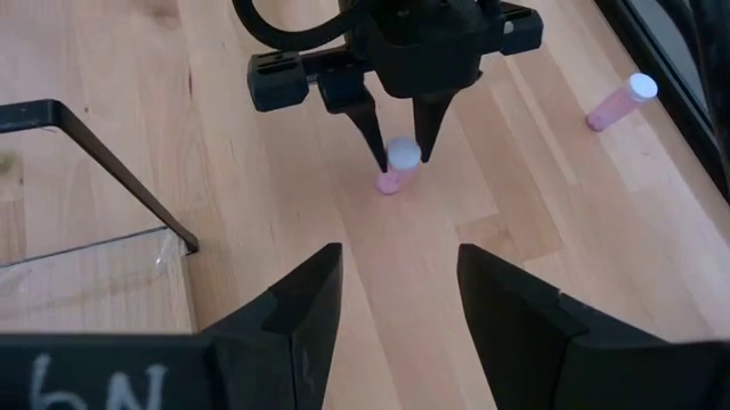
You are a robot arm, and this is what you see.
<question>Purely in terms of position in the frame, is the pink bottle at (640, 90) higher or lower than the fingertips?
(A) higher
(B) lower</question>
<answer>A</answer>
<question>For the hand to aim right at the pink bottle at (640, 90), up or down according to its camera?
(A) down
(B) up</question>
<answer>B</answer>
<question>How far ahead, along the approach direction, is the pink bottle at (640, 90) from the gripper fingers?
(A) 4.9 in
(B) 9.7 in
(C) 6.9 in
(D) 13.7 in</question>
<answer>B</answer>
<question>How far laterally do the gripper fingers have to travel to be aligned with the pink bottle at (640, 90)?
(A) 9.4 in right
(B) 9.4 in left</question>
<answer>A</answer>
